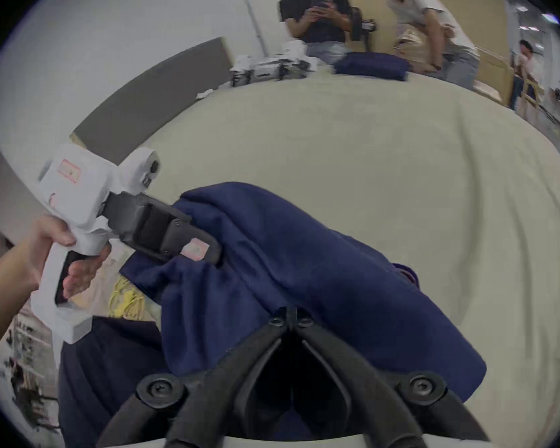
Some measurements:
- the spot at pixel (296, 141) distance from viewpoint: 34.5 cm.
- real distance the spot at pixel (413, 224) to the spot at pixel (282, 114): 41.8 cm.
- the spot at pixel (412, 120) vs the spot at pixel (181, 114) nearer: The spot at pixel (412, 120).
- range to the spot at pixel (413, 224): 18.4 cm.
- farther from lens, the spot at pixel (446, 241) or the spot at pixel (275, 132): The spot at pixel (275, 132).
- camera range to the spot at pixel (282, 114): 44.8 cm.
